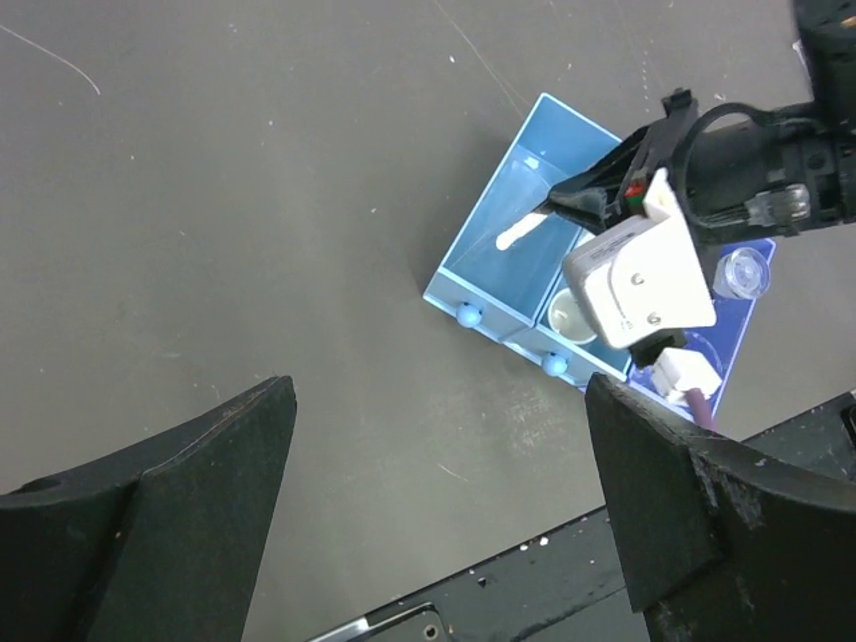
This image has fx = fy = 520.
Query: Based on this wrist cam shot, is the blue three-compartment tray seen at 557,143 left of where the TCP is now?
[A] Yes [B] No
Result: B
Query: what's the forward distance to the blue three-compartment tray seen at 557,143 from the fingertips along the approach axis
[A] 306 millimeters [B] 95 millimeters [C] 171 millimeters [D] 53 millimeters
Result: A
